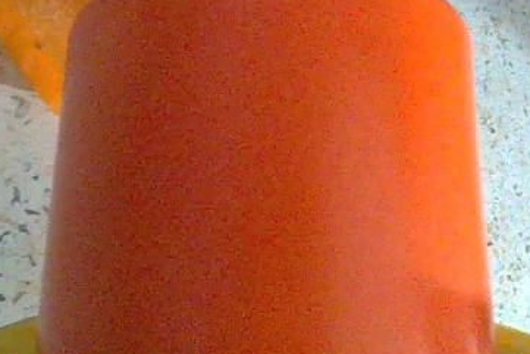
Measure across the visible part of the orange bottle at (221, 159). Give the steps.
True size ~ 4.6 cm
Endpoints: (57, 159), (479, 159)
Size in pixels = 479 - 57 = 422 px
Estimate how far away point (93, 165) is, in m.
0.055
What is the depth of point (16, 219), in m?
0.123
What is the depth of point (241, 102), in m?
0.051
